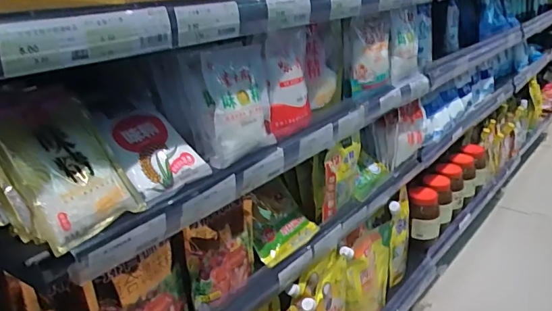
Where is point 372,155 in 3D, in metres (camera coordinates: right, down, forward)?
(0.227, 0.001, 1.074)

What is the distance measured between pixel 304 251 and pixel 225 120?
1.062 feet

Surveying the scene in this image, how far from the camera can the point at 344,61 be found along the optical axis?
842 mm

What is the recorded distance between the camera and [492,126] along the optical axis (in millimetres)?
1758

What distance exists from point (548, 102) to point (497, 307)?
5.479 ft

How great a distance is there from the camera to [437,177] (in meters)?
1.322

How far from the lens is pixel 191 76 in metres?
0.560

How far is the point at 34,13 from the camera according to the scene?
1.154 ft

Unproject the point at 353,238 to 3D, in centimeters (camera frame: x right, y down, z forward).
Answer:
(16.5, 17.7, 97.2)

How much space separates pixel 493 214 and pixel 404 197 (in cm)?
105.6

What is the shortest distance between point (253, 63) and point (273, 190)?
260 millimetres

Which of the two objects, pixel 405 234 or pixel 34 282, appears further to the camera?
pixel 405 234

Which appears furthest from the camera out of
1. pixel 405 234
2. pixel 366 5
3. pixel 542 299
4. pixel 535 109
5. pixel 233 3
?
pixel 535 109

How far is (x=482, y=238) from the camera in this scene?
1799 mm

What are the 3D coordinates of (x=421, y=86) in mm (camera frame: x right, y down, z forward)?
(328, -155, 1034)

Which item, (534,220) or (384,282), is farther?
(534,220)

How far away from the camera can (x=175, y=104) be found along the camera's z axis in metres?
0.594

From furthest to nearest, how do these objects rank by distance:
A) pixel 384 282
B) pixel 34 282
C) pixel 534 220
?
pixel 534 220
pixel 384 282
pixel 34 282

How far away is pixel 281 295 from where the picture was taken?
761 millimetres

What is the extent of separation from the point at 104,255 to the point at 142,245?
51 mm

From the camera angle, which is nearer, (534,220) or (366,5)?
(366,5)

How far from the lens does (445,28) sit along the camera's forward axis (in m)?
1.351

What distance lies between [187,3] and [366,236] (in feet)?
2.061
